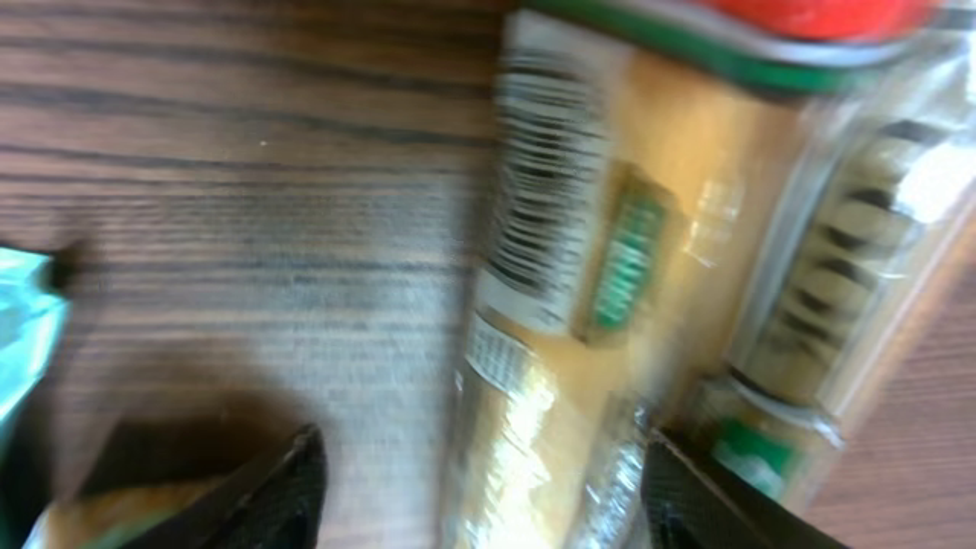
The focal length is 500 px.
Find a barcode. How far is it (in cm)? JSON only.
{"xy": [554, 157], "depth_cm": 8.3}
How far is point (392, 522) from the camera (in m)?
0.155
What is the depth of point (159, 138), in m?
0.093
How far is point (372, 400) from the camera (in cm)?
12.9
